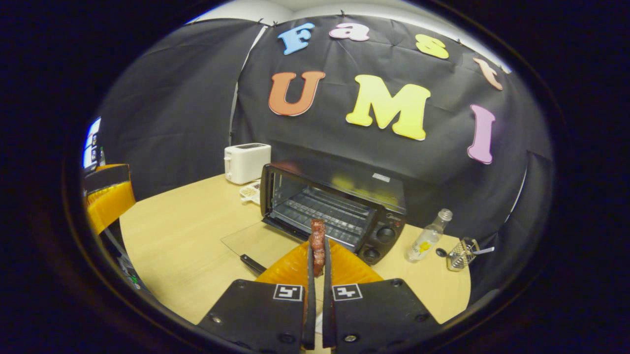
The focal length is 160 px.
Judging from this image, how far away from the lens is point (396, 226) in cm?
26.2

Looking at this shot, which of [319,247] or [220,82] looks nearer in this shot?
[319,247]

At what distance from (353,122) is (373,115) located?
0.096m

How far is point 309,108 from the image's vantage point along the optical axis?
0.691 m

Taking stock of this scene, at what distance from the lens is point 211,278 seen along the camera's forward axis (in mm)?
216

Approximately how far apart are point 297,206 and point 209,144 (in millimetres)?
740

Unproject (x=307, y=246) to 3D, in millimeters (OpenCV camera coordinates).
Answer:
(-7, 64, 125)

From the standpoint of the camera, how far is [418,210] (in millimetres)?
597

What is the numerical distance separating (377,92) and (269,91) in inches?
22.28

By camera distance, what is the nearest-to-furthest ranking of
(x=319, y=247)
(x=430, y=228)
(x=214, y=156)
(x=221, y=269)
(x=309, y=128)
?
(x=319, y=247), (x=221, y=269), (x=430, y=228), (x=309, y=128), (x=214, y=156)

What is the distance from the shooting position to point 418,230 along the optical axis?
0.512 m

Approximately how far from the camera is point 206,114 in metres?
0.702

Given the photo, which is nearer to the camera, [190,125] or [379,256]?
[379,256]

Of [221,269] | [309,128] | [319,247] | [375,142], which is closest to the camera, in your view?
[319,247]

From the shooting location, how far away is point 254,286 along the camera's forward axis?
6.0 cm

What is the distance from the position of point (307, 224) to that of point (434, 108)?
73.1cm

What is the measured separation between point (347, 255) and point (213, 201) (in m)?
0.578

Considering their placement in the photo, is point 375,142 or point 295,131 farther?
point 295,131

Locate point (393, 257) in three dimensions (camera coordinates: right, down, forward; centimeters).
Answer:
(22.8, 25.8, 36.9)

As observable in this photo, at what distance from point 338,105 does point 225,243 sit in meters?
0.740

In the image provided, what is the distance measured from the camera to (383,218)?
0.272 m

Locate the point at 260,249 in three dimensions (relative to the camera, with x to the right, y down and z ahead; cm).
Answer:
(-14.0, 19.7, 34.5)

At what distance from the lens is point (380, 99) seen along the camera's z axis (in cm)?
56.7
